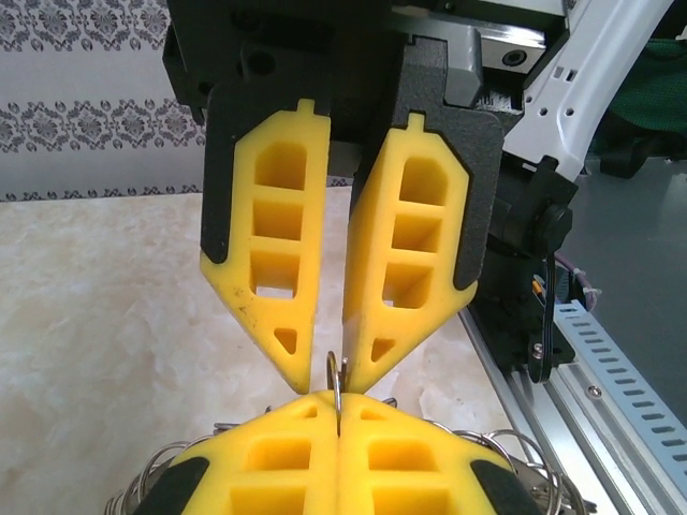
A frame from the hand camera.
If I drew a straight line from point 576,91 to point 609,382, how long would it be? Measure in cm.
23.6 cm
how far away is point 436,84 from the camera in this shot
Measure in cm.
9.2 cm
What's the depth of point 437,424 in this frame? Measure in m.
0.318 m
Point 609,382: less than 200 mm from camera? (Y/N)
N
